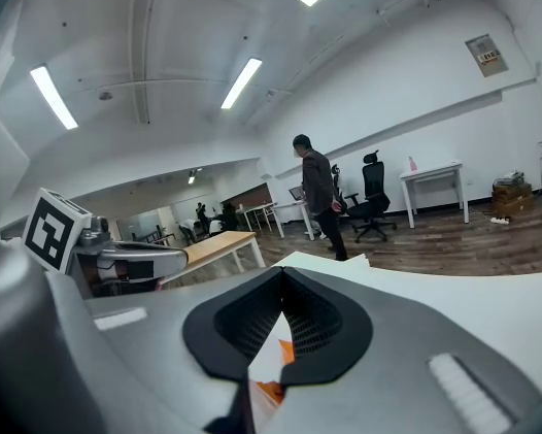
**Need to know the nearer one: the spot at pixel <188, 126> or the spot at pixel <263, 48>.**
The spot at pixel <263, 48>.

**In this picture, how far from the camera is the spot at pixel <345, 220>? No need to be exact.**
About 2.8 metres.

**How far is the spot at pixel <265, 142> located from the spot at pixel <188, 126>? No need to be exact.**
About 1.8 metres.

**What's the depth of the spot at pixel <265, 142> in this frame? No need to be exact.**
About 3.6 metres.

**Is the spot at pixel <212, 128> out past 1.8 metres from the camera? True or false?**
True.

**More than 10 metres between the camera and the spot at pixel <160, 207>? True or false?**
False.

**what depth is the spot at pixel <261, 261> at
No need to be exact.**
About 1.5 metres.

